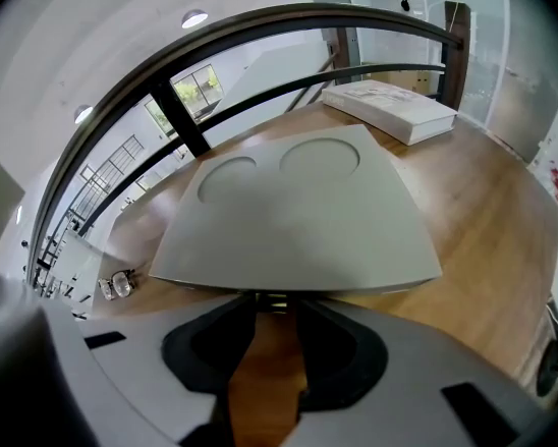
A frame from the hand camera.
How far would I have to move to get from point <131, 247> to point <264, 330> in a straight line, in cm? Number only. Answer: 34.1
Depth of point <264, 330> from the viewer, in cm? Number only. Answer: 12.6
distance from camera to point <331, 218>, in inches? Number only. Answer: 4.2
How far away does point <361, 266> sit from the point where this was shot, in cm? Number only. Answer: 9.0
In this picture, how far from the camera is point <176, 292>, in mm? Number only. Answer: 169
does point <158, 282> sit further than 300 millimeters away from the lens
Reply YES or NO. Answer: NO
